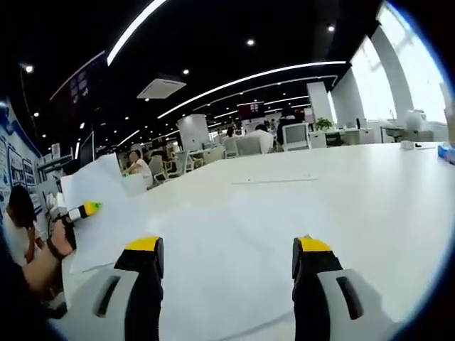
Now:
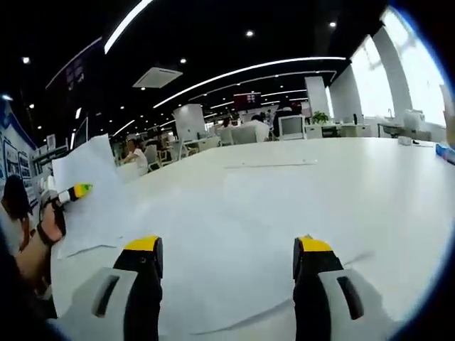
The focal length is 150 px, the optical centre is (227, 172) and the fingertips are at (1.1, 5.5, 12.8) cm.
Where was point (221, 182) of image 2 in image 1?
[227, 197]
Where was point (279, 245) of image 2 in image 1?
[282, 261]
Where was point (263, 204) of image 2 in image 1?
[267, 221]
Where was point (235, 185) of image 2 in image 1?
[241, 200]
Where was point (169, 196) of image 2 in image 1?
[176, 211]
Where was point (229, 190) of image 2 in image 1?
[235, 205]
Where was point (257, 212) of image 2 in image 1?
[262, 230]
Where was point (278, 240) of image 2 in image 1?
[281, 256]
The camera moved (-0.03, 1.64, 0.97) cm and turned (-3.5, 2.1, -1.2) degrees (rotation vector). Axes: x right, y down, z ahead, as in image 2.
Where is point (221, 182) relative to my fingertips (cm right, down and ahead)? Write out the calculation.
Same point in image 1: (227, 197)
Lens distortion: small
With the camera's turn undone = (227, 197) rotated by (3.5, -2.1, 1.2) degrees = (221, 188)
Disparity in y = 188 − 182 = 6 px, too small to triangulate
Estimated depth ≈ 36.9 cm
Right of the camera = (x − centre x) × depth / focal length = (221 − 227) × 36.9 / 150 = -1.5 cm
Down from the camera = (y − centre y) × depth / focal length = (182 − 172) × 36.9 / 150 = 2.5 cm
Offset = (right, down, depth) − fingertips = (-1.5, 2.5, 36.9) − (1.1, 5.5, 12.8) = (-2.6, -3.0, 24.1) cm
Between the fingers? no
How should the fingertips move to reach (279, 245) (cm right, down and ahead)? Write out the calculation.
Same point in image 1: (282, 261)
Lens distortion: too large to triangulate
Estimated depth ≈ 14.1 cm
Right of the camera ≈ 5.6 cm
Down from the camera ≈ 7.8 cm
Offset = (right, down, depth) − fingertips = (5.6, 7.8, 14.1) − (1.1, 5.5, 12.8) = (4.5, 2.3, 1.3) cm
Between the fingers? no
